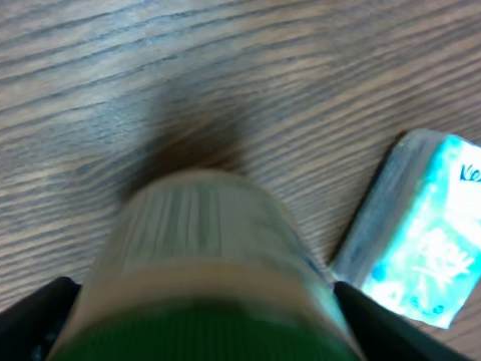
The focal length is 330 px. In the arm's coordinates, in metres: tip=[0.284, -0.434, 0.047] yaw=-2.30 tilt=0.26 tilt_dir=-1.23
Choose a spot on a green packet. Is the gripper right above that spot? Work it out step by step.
Green packet: pixel (434, 224)
Spot straight below the gripper: (186, 232)
Gap right in the picture ~ 0.094 m
Gap up in the picture ~ 0.010 m
Picture right, in the arm's axes = (cos(yaw), sin(yaw)) = (cos(-2.30), sin(-2.30)) = (-0.666, -0.746)
Picture up, in the arm's axes = (-sin(yaw), cos(yaw)) = (0.746, -0.666)
Move = gap right * picture right + gap up * picture up = 0.094 * (-0.666, -0.746) + 0.010 * (0.746, -0.666) = (-0.055, -0.077) m
Target = tip + move = (0.284, -0.434) + (-0.055, -0.077) = (0.229, -0.511) m
Distance to move = sqrt((-0.055)**2 + (-0.077)**2) = 0.095 m
Lined up (within 0.02 m)? 0.095 >= 0.02, so no
